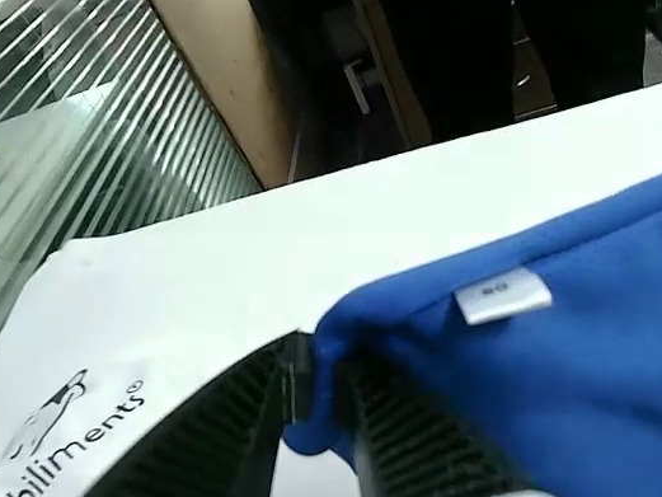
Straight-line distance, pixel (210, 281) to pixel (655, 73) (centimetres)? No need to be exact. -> Just about 181 cm.
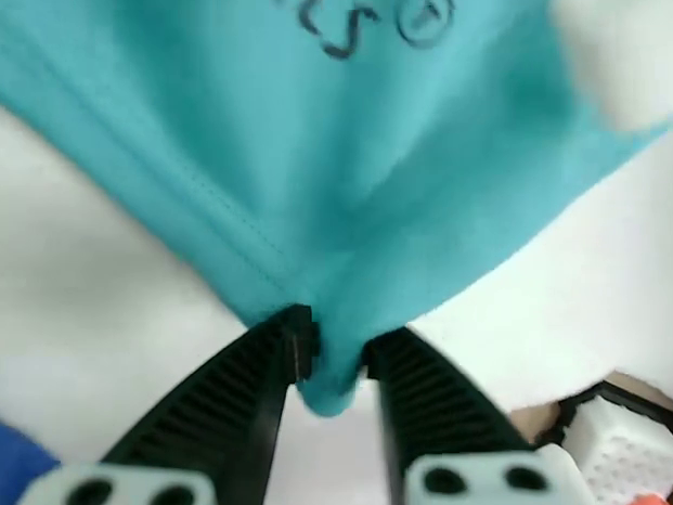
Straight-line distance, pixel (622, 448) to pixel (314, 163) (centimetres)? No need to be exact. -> Just about 17 cm.
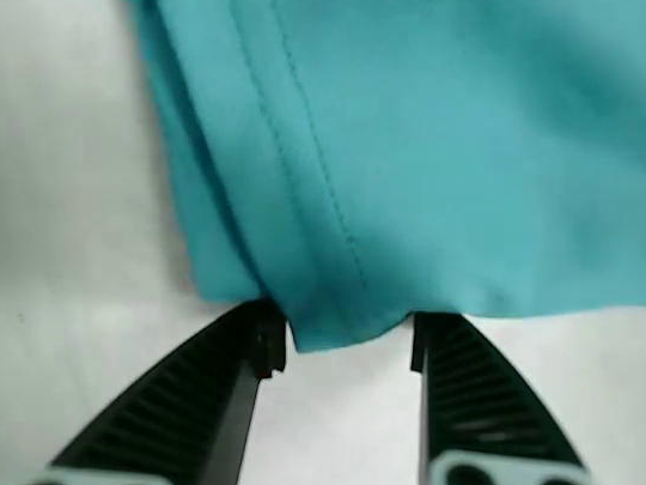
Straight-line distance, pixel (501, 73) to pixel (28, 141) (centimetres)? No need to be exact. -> Just about 10 cm.
